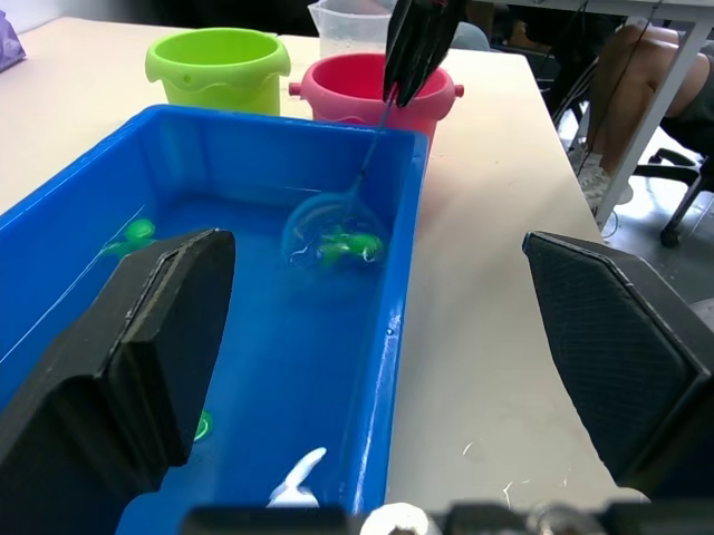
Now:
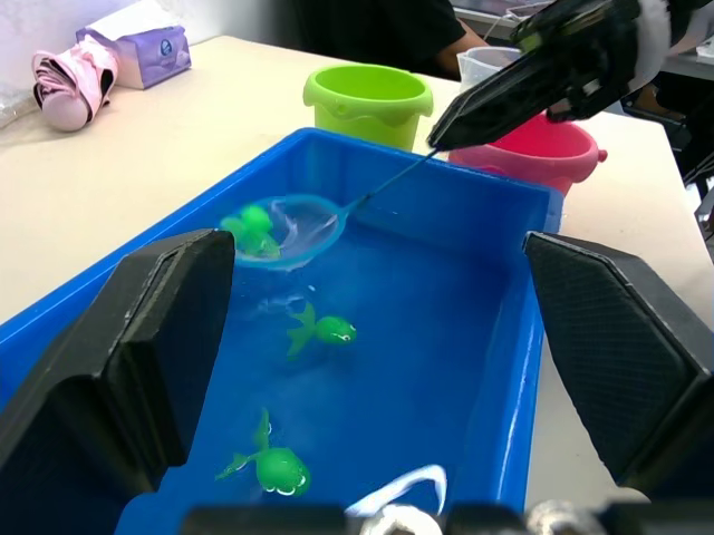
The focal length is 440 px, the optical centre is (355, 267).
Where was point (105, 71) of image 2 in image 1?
out of view
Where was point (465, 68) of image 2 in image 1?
[320, 20]
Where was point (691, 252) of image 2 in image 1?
[560, 171]
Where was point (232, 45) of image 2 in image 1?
[72, 27]
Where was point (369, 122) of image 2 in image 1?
[223, 89]
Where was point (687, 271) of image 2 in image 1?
[559, 189]
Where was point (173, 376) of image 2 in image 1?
on the gripper
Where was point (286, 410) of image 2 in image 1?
hidden
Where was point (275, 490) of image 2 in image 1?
hidden
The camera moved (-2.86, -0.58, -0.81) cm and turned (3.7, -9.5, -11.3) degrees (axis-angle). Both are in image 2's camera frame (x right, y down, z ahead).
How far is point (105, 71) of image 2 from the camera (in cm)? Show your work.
Match in image 1: out of view, so can't triangulate
Depth ≈ 51.4 cm
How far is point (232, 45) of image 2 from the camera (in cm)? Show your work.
Match in image 1: (72, 27)
Lens distortion: small
Corrected for the turn = (72, 27) rotated by (-3.7, 9.5, 11.3) degrees = (215, 41)
Parallax in x = 215 - 232 = -17 px
Pixels from centre = 215 - 355 = -140 px
Depth = (focal length × move right - pixels from centre × move ahead) / parallax = (440 × (-2.86) - (-140) × (-0.81)) / (-17) = (-1258.4 - 113.4) / (-17) = -1371.8 / (-17) = 80.7 cm
